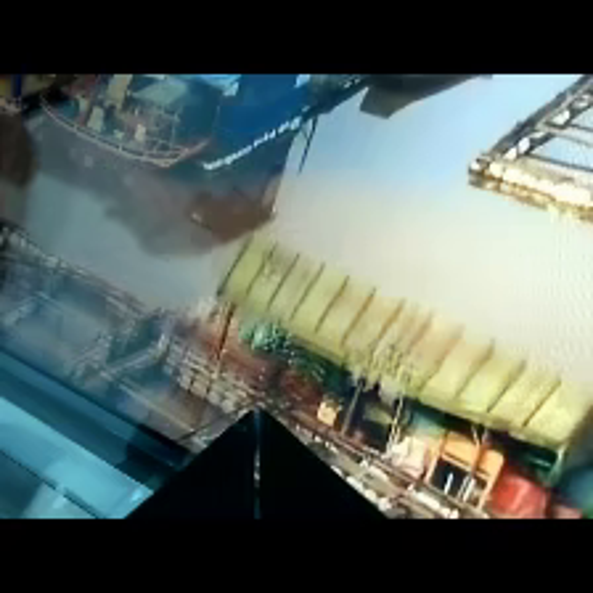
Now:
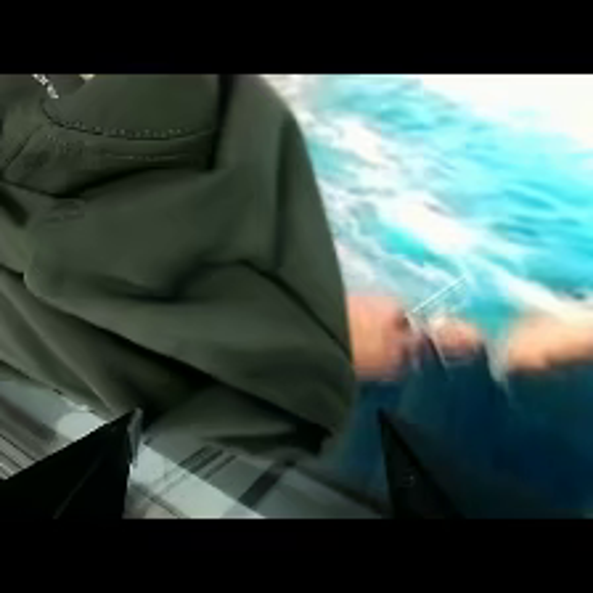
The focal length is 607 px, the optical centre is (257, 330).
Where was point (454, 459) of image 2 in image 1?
on the gripper
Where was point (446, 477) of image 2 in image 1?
on the gripper
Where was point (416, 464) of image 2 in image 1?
on the gripper
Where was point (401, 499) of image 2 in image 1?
on the gripper
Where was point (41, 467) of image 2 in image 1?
on the gripper
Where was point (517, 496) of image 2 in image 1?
on the gripper
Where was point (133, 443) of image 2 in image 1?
on the gripper
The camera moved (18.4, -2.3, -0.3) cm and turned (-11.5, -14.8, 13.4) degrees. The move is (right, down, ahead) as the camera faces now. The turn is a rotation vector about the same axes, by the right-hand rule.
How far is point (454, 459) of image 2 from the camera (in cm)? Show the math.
Match in image 1: it moves with the camera, so can't triangulate
Estimated depth: about 15.4 cm
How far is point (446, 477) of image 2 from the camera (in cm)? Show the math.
Match in image 1: it moves with the camera, so can't triangulate
Estimated depth: about 14.4 cm
